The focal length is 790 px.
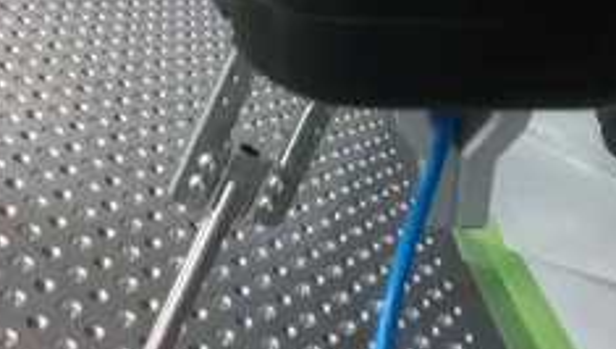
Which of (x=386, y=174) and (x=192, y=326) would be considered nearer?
(x=192, y=326)

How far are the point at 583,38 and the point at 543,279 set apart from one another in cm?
42.8

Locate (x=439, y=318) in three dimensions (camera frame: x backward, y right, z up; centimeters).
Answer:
(-40.4, 6.7, -7.4)

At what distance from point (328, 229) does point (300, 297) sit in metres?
0.067

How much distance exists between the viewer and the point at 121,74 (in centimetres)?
48.3

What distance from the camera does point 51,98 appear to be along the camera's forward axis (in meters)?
0.430

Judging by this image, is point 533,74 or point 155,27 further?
point 155,27

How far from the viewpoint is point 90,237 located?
35.1 cm

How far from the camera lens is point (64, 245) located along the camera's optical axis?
1.120 ft

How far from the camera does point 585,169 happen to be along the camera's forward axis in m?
0.737

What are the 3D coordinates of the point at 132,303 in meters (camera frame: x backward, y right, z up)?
(-0.328, -0.069, -0.051)

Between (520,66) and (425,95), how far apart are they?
0.036ft

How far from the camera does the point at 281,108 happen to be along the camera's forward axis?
0.531 metres

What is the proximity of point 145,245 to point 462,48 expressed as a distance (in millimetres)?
296

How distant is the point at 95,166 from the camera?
399mm

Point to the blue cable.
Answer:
(391, 308)

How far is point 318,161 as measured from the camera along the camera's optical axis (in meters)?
0.492

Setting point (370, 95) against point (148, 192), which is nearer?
point (370, 95)
